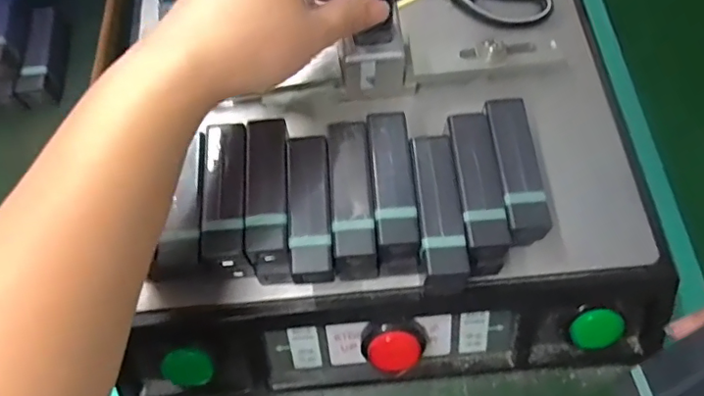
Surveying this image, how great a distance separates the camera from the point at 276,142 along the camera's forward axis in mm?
347

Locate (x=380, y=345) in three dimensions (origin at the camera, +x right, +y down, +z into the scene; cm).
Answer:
(2.0, 10.0, 37.0)

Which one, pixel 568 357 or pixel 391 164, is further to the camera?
pixel 568 357

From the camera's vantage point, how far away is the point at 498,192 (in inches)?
12.75

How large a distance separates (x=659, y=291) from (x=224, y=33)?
0.324 meters

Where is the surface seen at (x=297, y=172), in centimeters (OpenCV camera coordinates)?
(-3.4, -1.6, 33.8)

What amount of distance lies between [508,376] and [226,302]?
0.211 meters

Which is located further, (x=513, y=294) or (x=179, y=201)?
(x=513, y=294)

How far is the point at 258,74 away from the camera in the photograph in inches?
10.67

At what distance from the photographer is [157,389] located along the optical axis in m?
0.395

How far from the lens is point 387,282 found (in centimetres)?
35.8

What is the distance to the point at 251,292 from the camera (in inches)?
14.10

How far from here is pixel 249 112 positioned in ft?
1.351

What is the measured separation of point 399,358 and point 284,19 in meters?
0.232

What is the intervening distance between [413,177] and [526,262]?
0.099 meters

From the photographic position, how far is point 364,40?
1.219 feet

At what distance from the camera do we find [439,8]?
0.445 meters

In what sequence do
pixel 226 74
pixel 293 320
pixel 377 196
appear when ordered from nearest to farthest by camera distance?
pixel 226 74 → pixel 377 196 → pixel 293 320

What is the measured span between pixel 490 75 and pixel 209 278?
0.820 ft

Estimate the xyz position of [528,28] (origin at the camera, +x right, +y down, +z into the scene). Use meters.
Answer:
(0.140, -0.134, 0.431)

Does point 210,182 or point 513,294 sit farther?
point 513,294

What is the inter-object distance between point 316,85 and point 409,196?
0.453 ft

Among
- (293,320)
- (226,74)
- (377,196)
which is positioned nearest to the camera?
(226,74)
